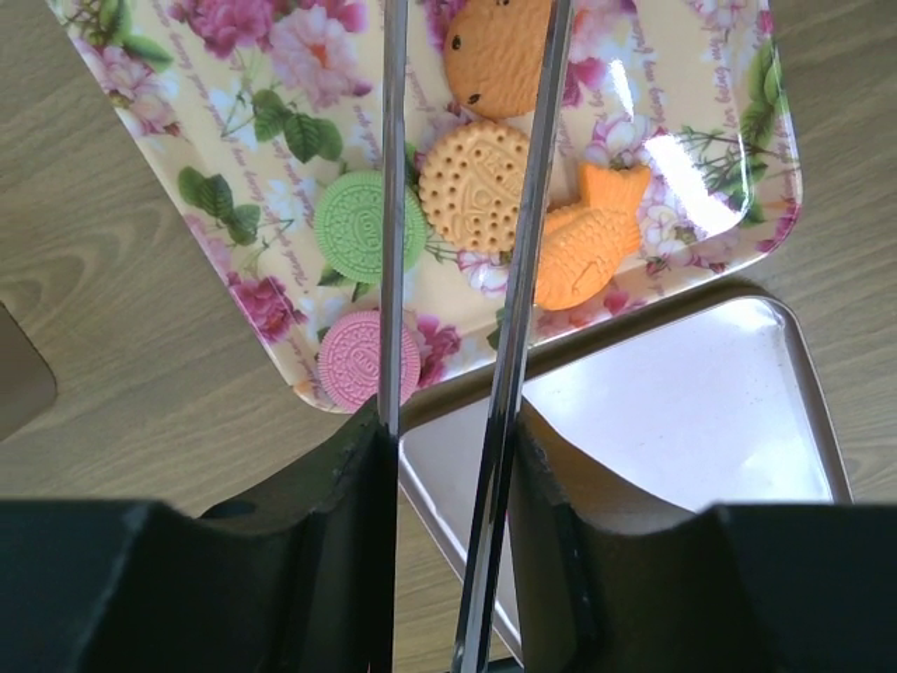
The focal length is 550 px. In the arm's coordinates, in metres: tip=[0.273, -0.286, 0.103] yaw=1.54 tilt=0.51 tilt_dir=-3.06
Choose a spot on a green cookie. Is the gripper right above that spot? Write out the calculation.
Green cookie: at (351, 206)
Spot straight below the gripper: (462, 305)
Gap right in the image ≈ -0.041 m
Gap up in the image ≈ 0.043 m
Image right, in the arm's axes = (cos(yaw), sin(yaw)) = (cos(1.54), sin(1.54)) = (0.031, 1.000)
Image up, in the arm's axes = (-sin(yaw), cos(yaw)) = (-1.000, 0.031)
Move = gap right · image right + gap up · image up = -0.041 · (0.031, 1.000) + 0.043 · (-1.000, 0.031) = (-0.044, -0.040) m
New position = tip + move = (0.273, -0.286) + (-0.044, -0.040) = (0.229, -0.326) m
Distance to move = √((-0.044)² + (-0.040)²) = 0.059 m
Lined up (within 0.02 m)? 0.059 ≥ 0.02, so no
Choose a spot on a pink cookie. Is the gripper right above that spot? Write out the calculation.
Pink cookie: at (351, 349)
Spot straight below the gripper: (462, 305)
Gap right in the image ≈ -0.047 m
Gap up in the image ≈ -0.016 m
Image right, in the arm's axes = (cos(yaw), sin(yaw)) = (cos(1.54), sin(1.54)) = (0.031, 1.000)
Image up, in the arm's axes = (-sin(yaw), cos(yaw)) = (-1.000, 0.031)
Move = gap right · image right + gap up · image up = -0.047 · (0.031, 1.000) + (-0.016) · (-1.000, 0.031) = (0.015, -0.047) m
New position = tip + move = (0.273, -0.286) + (0.015, -0.047) = (0.288, -0.333) m
Distance to move = √(0.015² + (-0.047)²) = 0.049 m
Lined up (within 0.02 m)? 0.049 ≥ 0.02, so no
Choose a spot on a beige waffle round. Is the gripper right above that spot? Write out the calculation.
Beige waffle round: at (474, 168)
Spot straight below the gripper: (462, 305)
Gap right in the image ≈ 0.005 m
Gap up in the image ≈ 0.056 m
Image right, in the arm's axes = (cos(yaw), sin(yaw)) = (cos(1.54), sin(1.54)) = (0.031, 1.000)
Image up, in the arm's axes = (-sin(yaw), cos(yaw)) = (-1.000, 0.031)
Move = gap right · image right + gap up · image up = 0.005 · (0.031, 1.000) + 0.056 · (-1.000, 0.031) = (-0.056, 0.007) m
New position = tip + move = (0.273, -0.286) + (-0.056, 0.007) = (0.217, -0.279) m
Distance to move = √((-0.056)² + 0.007²) = 0.056 m
Lined up (within 0.02 m)? 0.056 ≥ 0.02, so no
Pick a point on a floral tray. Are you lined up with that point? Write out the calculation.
Floral tray: at (247, 101)
Spot straight below the gripper: (462, 305)
Gap right in the image ≈ -0.080 m
Gap up in the image ≈ 0.081 m
Image right, in the arm's axes = (cos(yaw), sin(yaw)) = (cos(1.54), sin(1.54)) = (0.031, 1.000)
Image up, in the arm's axes = (-sin(yaw), cos(yaw)) = (-1.000, 0.031)
Move = gap right · image right + gap up · image up = -0.080 · (0.031, 1.000) + 0.081 · (-1.000, 0.031) = (-0.083, -0.077) m
New position = tip + move = (0.273, -0.286) + (-0.083, -0.077) = (0.190, -0.363) m
Distance to move = √((-0.083)² + (-0.077)²) = 0.113 m
Lined up (within 0.02 m)? 0.113 ≥ 0.02, so no
